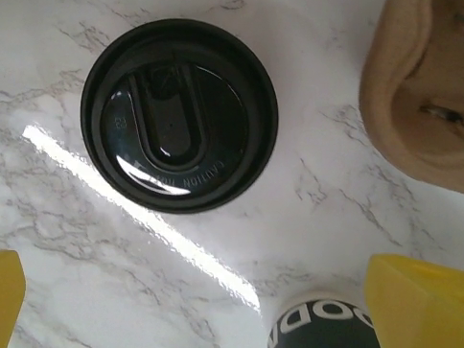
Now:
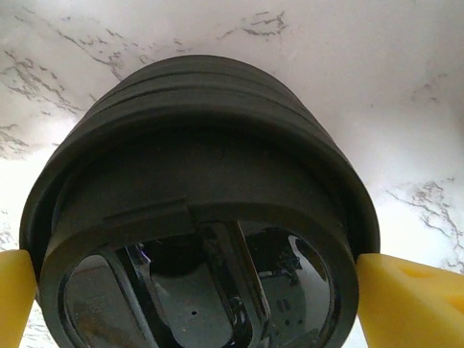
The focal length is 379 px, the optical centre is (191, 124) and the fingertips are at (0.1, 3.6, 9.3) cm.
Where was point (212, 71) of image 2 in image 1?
[198, 20]
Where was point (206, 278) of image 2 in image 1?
[178, 102]
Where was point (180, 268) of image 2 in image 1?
[165, 96]
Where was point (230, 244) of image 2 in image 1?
[190, 76]
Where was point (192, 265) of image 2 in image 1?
[172, 94]
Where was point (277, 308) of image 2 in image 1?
[215, 126]
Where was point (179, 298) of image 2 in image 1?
[164, 114]
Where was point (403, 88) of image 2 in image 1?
[319, 40]
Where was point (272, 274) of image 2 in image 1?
[212, 102]
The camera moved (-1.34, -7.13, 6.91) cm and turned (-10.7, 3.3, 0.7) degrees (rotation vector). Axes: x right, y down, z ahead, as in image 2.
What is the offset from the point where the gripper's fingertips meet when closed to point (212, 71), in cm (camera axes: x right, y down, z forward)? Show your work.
Match in image 1: (198, 20)
Lens distortion: small
With the camera's turn undone = (198, 20) rotated by (10.7, -3.3, -0.7) degrees = (174, -61)
Disparity in y = -61 − 71 = -132 px
Pixels from centre = -61 − 124 = -185 px
Depth = (focal length × move down − pixels from centre × move ahead) / disparity = (379 × (-7.13) − (-185) × 6.91) / (-132) = (-2702.27 − (-1278.35)) / (-132) = -1423.92 / (-132) = 10.8 cm
Right of the camera = (x − centre x) × depth / focal length = (212 − 191) × 10.8 / 379 = 0.6 cm
Down from the camera = (y − centre y) × depth / focal length = (71 − 124) × 10.8 / 379 = -1.5 cm
From the fingertips = (right, down, depth) − fingertips = (0.6, -1.5, 10.8) − (0.1, 3.6, 9.3) = (0.5, -5.1, 1.5) cm
Would the fingertips close on that exact spot? no
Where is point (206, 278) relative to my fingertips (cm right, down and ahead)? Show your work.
Match in image 1: (178, 102)
Lens distortion: small
With the camera's turn undone = (178, 102) rotated by (10.7, -3.3, -0.7) degrees = (155, 29)
Disparity in y = 29 − 278 = -249 px
Pixels from centre = 29 − 124 = -95 px
Depth = (focal length × move down − pixels from centre × move ahead) / disparity = (379 × (-7.13) − (-95) × 6.91) / (-249) = (-2702.27 − (-656.45)) / (-249) = -2045.82 / (-249) = 8.2 cm
Right of the camera = (x − centre x) × depth / focal length = (206 − 191) × 8.2 / 379 = 0.3 cm
Down from the camera = (y − centre y) × depth / focal length = (278 − 124) × 8.2 / 379 = 3.3 cm
From the fingertips = (right, down, depth) − fingertips = (0.3, 3.3, 8.2) − (0.1, 3.6, 9.3) = (0.2, -0.3, -1.1) cm
Would the fingertips close on that exact spot? yes
